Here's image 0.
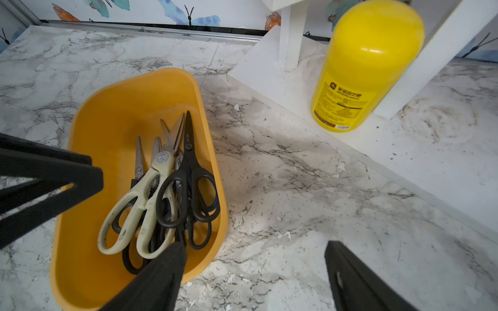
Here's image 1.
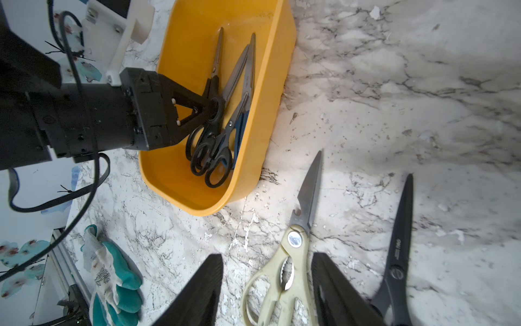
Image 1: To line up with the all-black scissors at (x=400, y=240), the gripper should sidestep right.
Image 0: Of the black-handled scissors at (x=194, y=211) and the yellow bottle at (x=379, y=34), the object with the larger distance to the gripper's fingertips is the yellow bottle.
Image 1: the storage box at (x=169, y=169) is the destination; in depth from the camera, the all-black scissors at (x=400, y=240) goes farther
